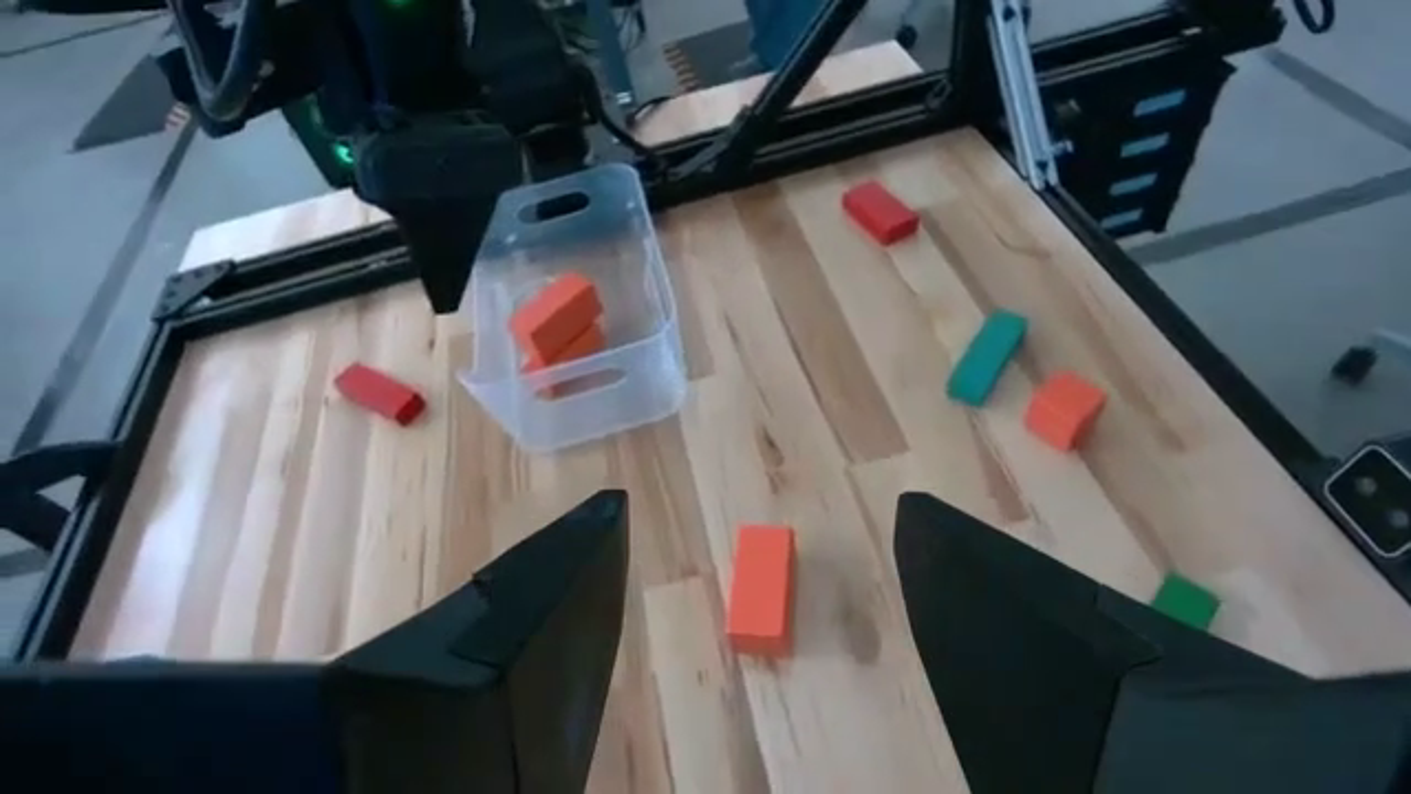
(1) What's the end-to-end length of the orange block? Roughly is fine.
Solution: That's around 66 mm.
(2) teleop here, will the orange block fit between the pads at 80 mm open?
Solution: Yes
(3) What distance separates the orange block from the camera? Roughly is fine.
Solution: It's 366 mm away.
